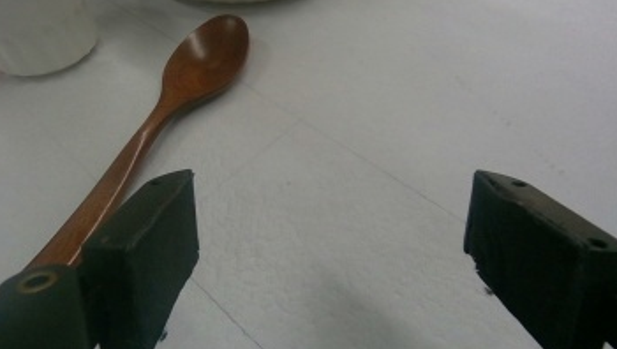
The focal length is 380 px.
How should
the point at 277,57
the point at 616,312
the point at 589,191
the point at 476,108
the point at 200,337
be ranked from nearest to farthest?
the point at 616,312, the point at 200,337, the point at 589,191, the point at 476,108, the point at 277,57

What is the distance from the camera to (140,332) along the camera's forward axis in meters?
0.067

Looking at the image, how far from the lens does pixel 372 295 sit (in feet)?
0.476

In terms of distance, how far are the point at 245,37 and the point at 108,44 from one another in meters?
0.089

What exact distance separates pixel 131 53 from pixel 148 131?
0.078 metres

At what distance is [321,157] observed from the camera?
0.604 feet

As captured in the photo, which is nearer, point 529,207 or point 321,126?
point 529,207

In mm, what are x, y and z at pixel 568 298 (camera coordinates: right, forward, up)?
(46, 69, -22)

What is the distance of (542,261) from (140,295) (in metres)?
0.075

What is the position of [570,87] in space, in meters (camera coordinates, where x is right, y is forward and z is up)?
(0.150, 0.222, 0.050)

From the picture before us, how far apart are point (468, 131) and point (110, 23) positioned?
23.2 centimetres

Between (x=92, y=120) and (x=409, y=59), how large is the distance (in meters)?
0.182

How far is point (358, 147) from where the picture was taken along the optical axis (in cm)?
18.9

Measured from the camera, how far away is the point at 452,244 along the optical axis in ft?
0.523

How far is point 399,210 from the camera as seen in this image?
16.8 centimetres

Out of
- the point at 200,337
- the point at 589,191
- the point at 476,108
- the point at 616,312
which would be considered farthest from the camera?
the point at 476,108

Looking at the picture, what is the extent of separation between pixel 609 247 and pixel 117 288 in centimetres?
8.4

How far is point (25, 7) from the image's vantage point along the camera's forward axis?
0.590 feet

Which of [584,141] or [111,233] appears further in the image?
[584,141]

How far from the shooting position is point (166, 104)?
0.191 meters

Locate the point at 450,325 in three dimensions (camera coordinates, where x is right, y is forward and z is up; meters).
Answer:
(0.051, 0.140, -0.054)

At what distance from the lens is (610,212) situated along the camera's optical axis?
17.1 cm

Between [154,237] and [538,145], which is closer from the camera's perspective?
[154,237]
